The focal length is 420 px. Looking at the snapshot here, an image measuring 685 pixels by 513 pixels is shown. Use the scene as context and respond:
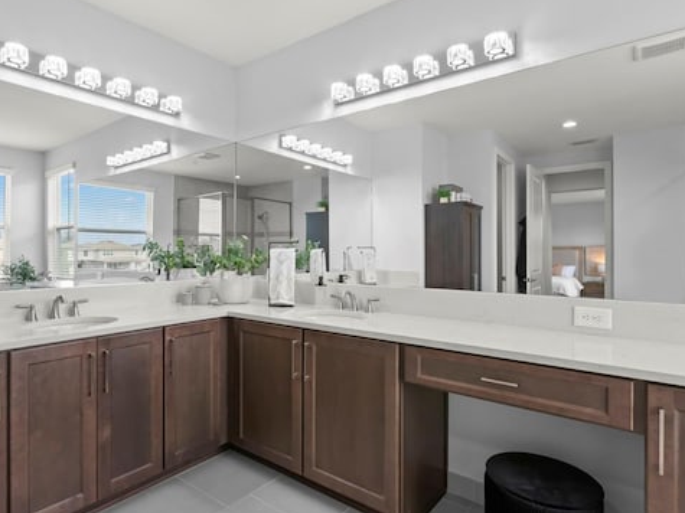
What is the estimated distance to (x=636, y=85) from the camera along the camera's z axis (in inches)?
71.9

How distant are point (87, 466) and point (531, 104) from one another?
8.60 ft

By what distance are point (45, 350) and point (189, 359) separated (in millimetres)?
735

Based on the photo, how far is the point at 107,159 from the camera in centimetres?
243

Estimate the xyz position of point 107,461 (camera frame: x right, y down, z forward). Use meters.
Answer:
(-1.08, 0.94, 1.82)

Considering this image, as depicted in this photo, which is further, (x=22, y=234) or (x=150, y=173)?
(x=150, y=173)

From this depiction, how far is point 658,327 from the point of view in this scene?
1.76m

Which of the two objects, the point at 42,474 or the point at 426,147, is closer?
the point at 42,474

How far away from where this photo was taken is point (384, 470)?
6.01ft

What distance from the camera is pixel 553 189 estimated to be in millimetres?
1954

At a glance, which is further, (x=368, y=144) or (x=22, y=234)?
(x=368, y=144)

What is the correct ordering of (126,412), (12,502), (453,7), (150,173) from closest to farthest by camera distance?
(12,502) < (126,412) < (453,7) < (150,173)

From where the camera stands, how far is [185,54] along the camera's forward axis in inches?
111

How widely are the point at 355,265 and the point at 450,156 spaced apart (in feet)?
2.77

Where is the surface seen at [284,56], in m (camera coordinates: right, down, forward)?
(-0.42, -1.43, 2.94)

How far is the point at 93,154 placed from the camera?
2.36 metres

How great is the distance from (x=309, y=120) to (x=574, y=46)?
1.53 metres

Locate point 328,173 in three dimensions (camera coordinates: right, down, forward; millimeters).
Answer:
(-106, -551, 2765)

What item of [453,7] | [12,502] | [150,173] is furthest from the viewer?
[150,173]

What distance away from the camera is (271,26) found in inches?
105

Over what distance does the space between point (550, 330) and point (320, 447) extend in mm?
1183

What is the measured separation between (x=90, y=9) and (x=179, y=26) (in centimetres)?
52

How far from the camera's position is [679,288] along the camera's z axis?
1722 mm
